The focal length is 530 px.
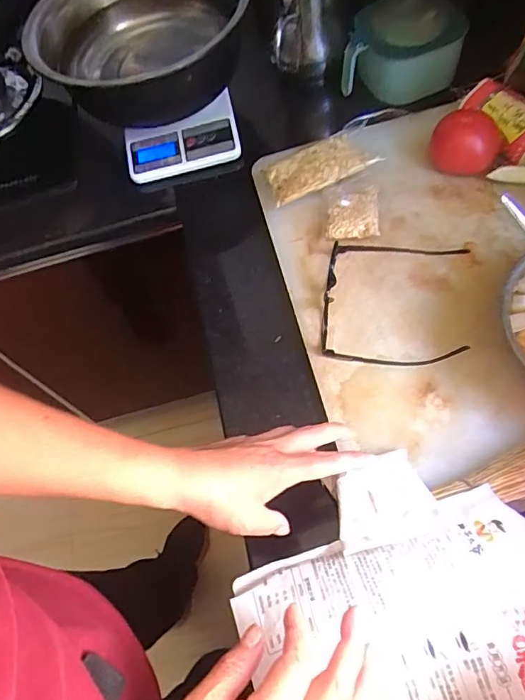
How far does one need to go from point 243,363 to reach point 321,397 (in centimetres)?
10.2

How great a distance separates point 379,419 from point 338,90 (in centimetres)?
49.8

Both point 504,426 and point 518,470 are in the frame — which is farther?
point 504,426

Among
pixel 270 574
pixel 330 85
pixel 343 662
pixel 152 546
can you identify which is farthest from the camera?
pixel 152 546

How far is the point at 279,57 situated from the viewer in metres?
0.694

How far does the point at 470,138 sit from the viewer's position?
0.588 m

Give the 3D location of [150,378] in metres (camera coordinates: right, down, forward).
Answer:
(-0.298, 0.077, 1.402)

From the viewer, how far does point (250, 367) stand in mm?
585

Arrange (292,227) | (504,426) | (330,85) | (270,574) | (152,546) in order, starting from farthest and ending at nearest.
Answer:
(152,546)
(330,85)
(292,227)
(504,426)
(270,574)

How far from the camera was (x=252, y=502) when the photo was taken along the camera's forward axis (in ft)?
1.270

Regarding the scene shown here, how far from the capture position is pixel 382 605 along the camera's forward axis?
36.9cm

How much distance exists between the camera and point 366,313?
1.845ft

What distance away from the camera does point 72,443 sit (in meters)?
0.340

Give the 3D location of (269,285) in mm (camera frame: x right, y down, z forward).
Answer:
(9, -74, 610)

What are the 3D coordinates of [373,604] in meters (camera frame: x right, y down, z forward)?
(0.078, 0.179, 0.370)

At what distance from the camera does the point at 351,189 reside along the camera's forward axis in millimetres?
629

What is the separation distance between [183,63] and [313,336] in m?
0.336

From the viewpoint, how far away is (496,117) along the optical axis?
611 mm

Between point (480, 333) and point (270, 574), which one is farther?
point (480, 333)

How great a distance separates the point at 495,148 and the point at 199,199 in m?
0.388

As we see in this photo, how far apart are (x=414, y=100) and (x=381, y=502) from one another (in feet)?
1.786

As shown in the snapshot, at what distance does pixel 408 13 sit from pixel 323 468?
606mm

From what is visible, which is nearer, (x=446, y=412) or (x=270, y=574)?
(x=270, y=574)
